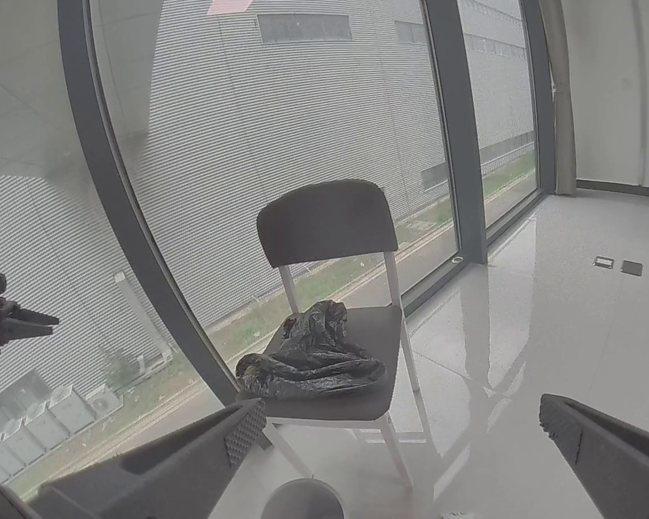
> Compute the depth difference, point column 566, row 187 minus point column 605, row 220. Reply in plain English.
0.53 m.
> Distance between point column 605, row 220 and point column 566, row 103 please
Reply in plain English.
Roughly 1.13 m.
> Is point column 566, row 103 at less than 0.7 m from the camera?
No.
